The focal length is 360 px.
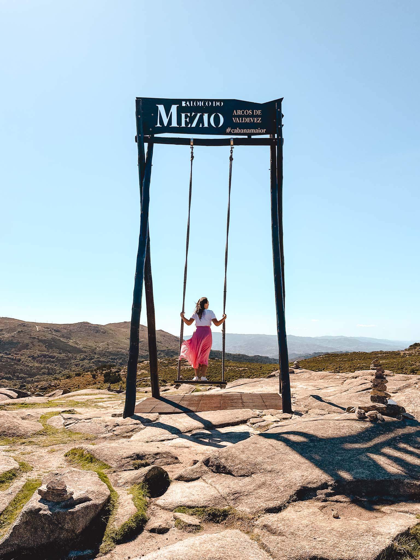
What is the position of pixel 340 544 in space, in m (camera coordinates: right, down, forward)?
(0.88, 1.78, 2.40)

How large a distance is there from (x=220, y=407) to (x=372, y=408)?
2.82 metres

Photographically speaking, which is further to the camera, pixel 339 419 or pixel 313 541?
pixel 339 419

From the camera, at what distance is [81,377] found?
17.5 m

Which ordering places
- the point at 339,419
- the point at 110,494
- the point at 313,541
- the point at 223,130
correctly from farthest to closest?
the point at 223,130 → the point at 339,419 → the point at 110,494 → the point at 313,541

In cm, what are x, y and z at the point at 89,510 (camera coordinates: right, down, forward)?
(-93, 178, 277)

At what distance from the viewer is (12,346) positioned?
2029 inches

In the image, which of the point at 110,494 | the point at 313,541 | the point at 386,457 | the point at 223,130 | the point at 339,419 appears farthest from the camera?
the point at 223,130

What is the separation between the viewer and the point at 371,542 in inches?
94.3

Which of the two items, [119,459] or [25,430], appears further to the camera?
[25,430]

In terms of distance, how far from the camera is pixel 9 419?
211 inches

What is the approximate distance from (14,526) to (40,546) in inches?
9.1

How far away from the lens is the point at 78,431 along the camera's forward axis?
17.9 feet

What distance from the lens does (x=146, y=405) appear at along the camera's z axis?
272 inches

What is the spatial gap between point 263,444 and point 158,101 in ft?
21.2

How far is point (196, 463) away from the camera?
4047 millimetres

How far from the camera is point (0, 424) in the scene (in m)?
5.14

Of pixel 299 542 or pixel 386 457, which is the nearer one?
pixel 299 542

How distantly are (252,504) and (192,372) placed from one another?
13.6 m

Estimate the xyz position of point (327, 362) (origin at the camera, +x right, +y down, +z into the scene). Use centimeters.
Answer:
(657, 458, 1995)

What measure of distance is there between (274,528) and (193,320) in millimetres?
5727

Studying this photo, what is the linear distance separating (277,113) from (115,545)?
715 cm

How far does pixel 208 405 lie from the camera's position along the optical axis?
7008 mm
